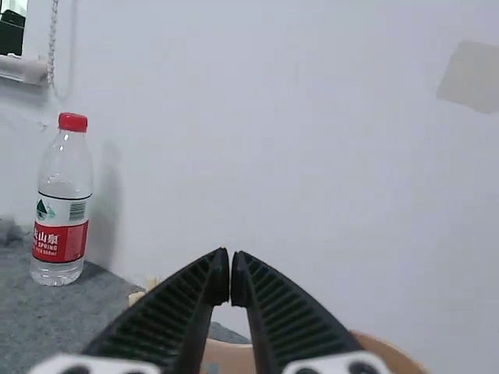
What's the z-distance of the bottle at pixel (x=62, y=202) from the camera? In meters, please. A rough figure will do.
0.45

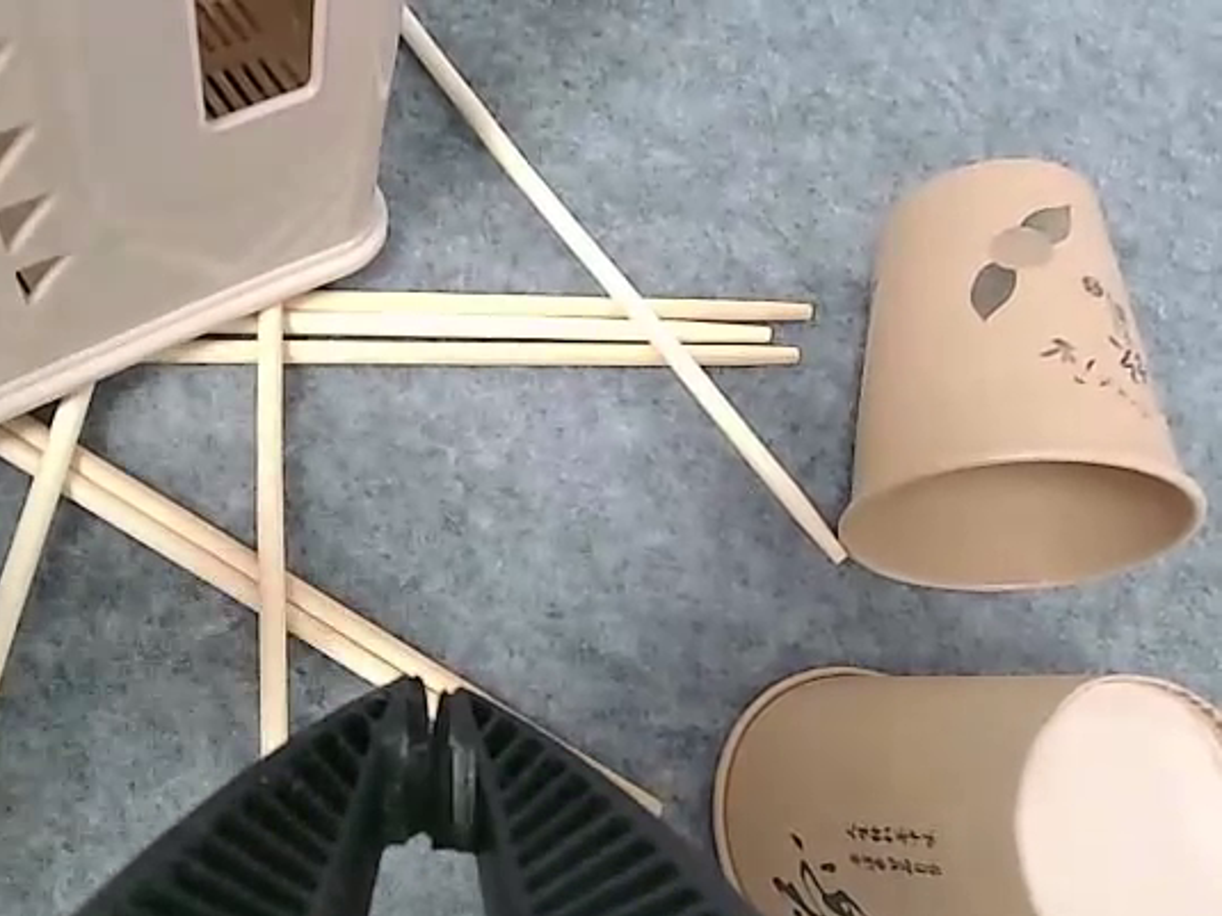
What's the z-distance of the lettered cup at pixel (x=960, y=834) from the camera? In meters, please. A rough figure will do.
0.17

